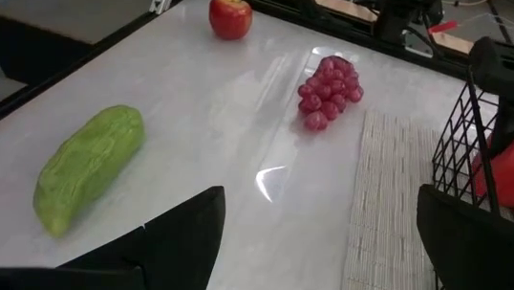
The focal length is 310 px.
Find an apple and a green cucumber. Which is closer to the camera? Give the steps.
Apple: pixel (230, 13), depth ~ 43.9 cm
Green cucumber: pixel (80, 171), depth ~ 24.2 cm
Depths: 24.2 < 43.9
Answer: green cucumber
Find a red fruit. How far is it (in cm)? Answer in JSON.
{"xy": [315, 122], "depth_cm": 36.4}
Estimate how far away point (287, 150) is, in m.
0.350
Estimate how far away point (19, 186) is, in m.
0.262
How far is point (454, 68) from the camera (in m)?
0.543
